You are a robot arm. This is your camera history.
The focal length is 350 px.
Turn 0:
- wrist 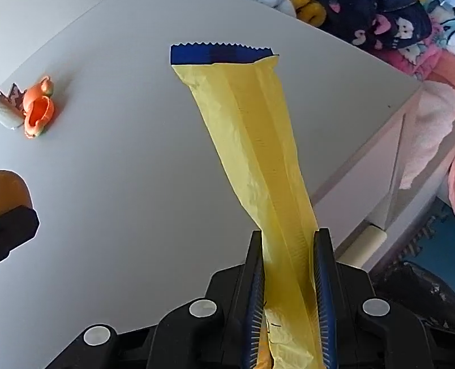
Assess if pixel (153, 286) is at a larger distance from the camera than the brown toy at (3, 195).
Yes.
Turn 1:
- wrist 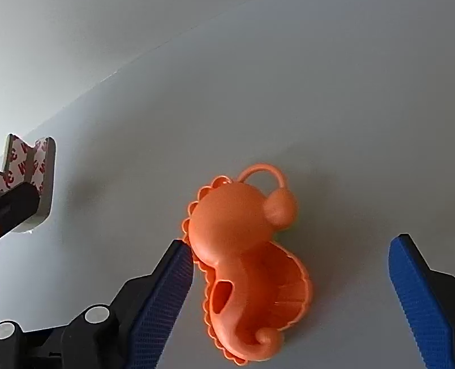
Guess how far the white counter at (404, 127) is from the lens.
15.8 cm.
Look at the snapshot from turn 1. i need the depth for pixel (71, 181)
22.1 cm.
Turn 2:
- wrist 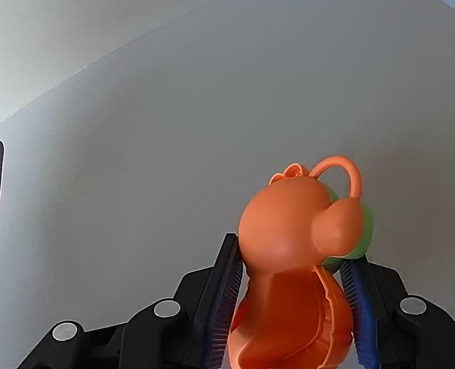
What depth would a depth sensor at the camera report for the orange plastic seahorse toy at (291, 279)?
9.6 cm.
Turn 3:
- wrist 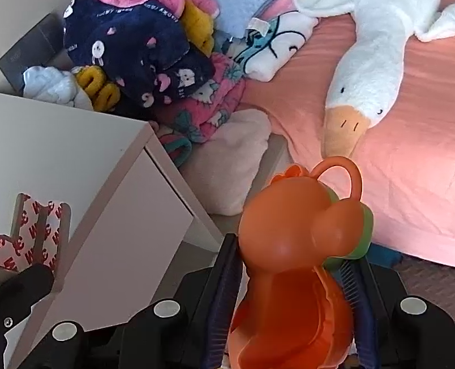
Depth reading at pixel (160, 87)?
58.2 cm.
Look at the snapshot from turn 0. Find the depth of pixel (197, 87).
10.2 cm.
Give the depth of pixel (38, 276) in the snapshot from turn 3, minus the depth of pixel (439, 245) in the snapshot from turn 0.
-68.2 cm.
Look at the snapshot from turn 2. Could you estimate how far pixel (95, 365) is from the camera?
7.2 cm.
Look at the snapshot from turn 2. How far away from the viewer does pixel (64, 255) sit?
20.0 cm.
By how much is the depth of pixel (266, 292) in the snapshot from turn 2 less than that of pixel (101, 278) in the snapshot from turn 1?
8.2 cm.
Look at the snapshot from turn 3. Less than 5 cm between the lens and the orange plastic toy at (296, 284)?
No.
